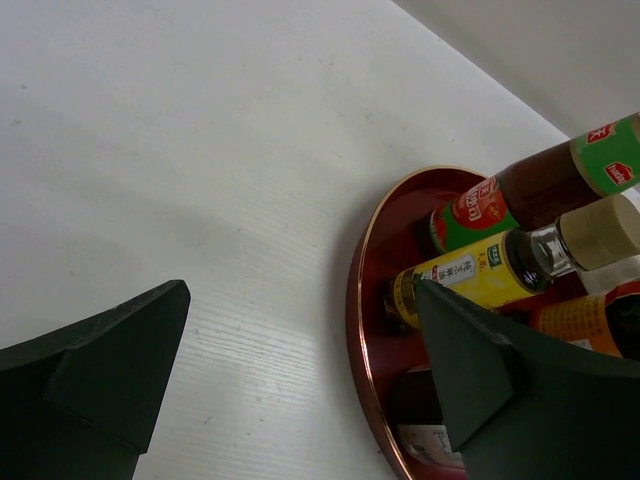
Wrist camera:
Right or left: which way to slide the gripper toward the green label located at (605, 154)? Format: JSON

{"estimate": "right"}

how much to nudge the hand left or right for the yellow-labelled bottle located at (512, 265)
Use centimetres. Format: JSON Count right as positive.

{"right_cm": 10.7}

